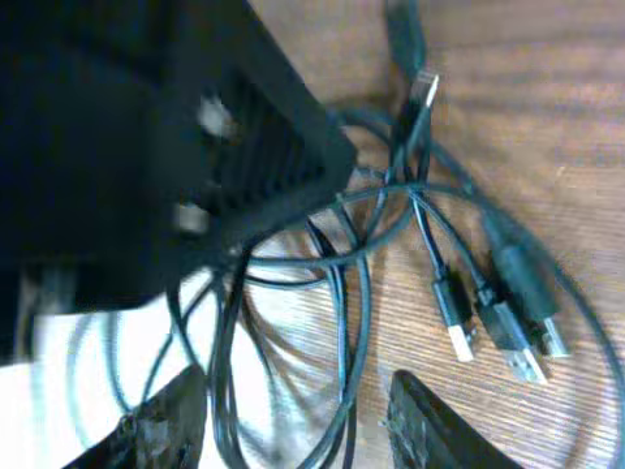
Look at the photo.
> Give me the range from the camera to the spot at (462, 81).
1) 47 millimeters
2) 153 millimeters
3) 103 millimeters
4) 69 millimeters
2
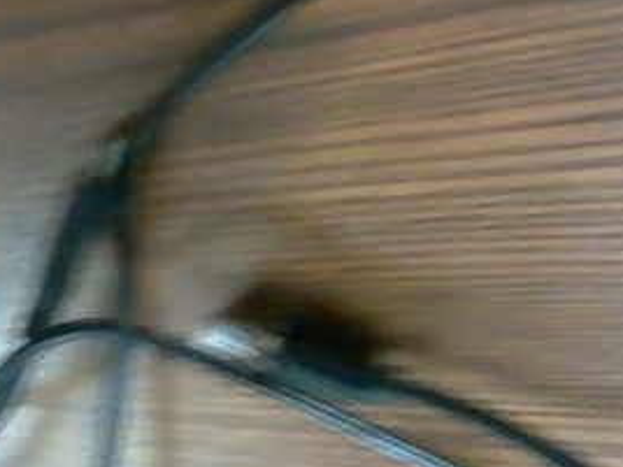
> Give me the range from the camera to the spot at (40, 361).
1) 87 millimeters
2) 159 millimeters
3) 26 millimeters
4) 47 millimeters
2
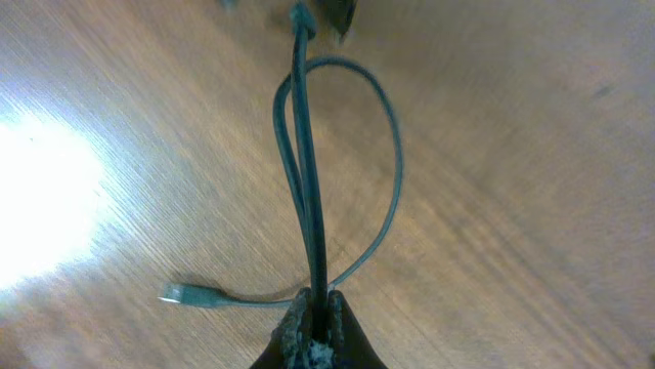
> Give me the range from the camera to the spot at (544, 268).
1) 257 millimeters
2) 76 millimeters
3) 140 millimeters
1
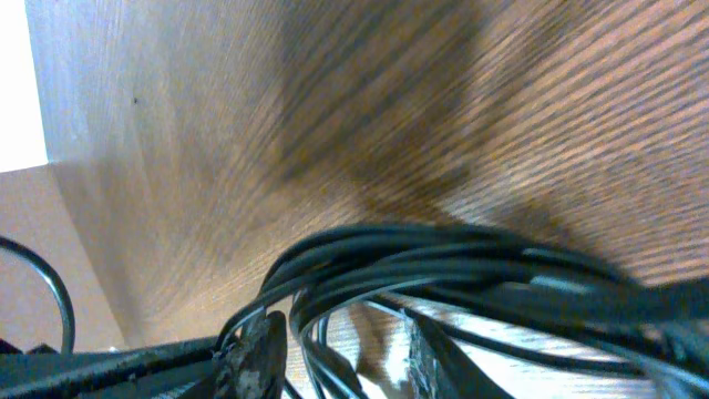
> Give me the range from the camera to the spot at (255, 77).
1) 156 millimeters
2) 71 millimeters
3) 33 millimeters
1
